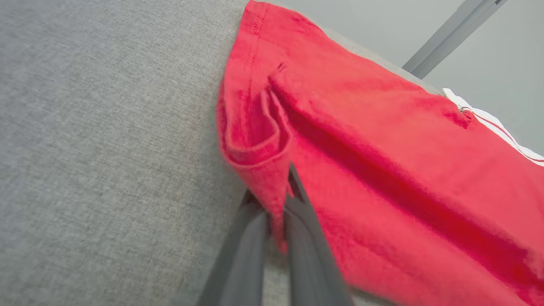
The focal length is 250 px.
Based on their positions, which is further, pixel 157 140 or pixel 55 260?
pixel 157 140

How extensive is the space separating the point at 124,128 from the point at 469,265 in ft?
0.687

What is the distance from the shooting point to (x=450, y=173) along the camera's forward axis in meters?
0.201

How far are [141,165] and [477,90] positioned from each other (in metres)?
0.815

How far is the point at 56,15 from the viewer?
0.141 meters

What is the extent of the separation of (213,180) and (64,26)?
0.128 metres

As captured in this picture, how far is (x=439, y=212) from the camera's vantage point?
157 mm

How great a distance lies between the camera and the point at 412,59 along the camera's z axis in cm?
61.5

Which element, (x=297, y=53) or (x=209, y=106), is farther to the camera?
(x=297, y=53)

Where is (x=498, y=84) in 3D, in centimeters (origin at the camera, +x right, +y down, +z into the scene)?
(57.5, -17.4, 62.3)

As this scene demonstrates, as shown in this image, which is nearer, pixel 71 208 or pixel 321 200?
pixel 71 208

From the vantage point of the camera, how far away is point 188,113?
136mm

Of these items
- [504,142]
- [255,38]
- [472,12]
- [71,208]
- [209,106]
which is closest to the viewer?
[71,208]

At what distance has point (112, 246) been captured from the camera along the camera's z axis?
9.2 centimetres

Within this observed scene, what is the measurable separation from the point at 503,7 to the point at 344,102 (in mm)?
592

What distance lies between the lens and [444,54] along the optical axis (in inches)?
23.34

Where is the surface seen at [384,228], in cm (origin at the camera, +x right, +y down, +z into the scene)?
(6.1, 4.1, 13.6)

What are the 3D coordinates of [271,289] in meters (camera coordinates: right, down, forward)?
(0.000, 0.057, 0.104)

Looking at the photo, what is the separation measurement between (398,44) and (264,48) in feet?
1.762

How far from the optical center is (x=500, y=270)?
0.521 feet

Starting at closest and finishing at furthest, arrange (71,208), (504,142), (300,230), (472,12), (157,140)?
(300,230)
(71,208)
(157,140)
(504,142)
(472,12)

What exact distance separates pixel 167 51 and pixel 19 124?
0.288ft

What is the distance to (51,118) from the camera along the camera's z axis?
0.107 meters
